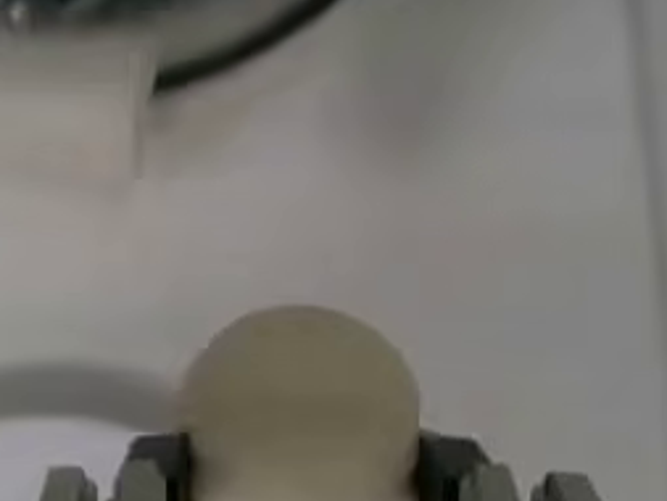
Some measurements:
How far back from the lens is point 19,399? around 43.0 cm
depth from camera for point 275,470 around 20.7 cm
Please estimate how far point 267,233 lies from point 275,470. around 27.2 cm
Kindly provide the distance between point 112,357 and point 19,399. around 5.1 cm
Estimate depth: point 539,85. around 51.9 cm
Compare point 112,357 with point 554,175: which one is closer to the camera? point 112,357
